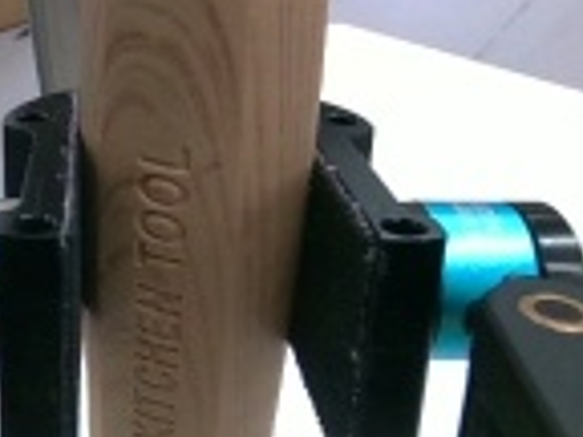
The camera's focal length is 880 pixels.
I need to know: is point (6, 46) over 800 millimeters from the camera?
Answer:
yes
Which one is closer up, point (172, 333) or point (572, 46)?
Answer:
point (172, 333)
Point (463, 34) and point (232, 34): which of them is farther from the lens?
Answer:
point (463, 34)
What's the depth of point (281, 135) in this frame? A rough figure will do.
Answer:
92 millimeters
